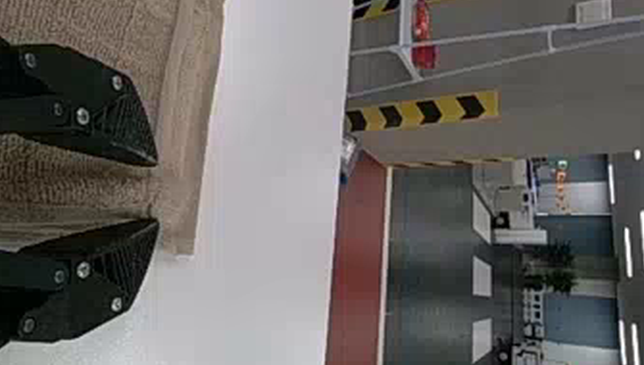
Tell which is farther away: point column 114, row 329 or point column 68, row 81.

point column 114, row 329

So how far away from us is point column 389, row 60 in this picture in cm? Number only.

215

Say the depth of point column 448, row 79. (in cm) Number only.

200

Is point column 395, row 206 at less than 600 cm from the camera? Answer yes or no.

yes

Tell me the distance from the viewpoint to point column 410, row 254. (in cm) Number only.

342

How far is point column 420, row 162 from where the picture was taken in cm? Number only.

272

